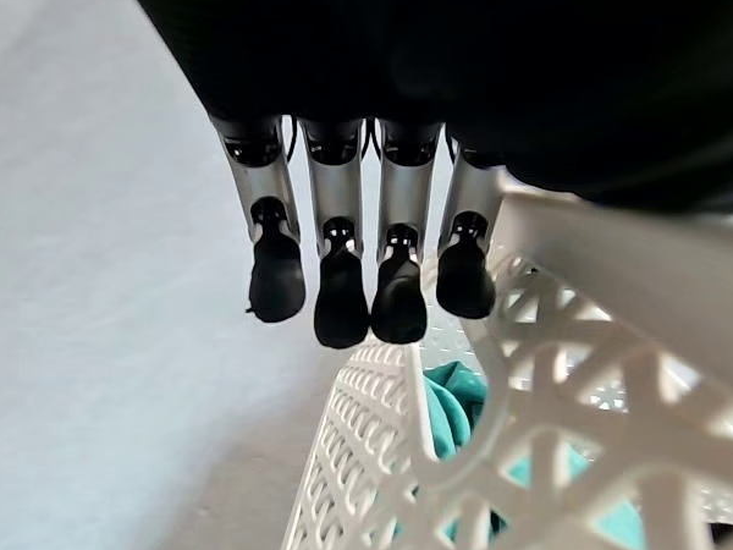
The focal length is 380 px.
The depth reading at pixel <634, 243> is 8 cm.
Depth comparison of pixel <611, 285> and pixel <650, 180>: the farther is pixel <611, 285>.
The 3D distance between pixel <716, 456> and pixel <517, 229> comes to 7 cm.
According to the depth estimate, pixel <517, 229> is 11 cm from the camera.
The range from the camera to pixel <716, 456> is 6 cm.
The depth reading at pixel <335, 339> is 11 cm.
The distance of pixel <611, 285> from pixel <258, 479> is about 52 cm.
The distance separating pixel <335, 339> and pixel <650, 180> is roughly 8 cm.
